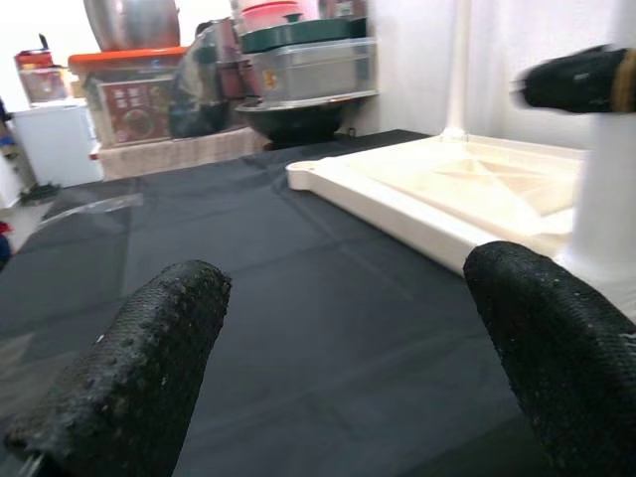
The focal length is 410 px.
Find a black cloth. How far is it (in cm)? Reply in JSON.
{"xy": [574, 83], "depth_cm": 21.2}
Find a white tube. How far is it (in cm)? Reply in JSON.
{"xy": [599, 253], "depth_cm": 24.6}
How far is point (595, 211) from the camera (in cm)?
24.0
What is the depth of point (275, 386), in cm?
26.9
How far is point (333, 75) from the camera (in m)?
1.095
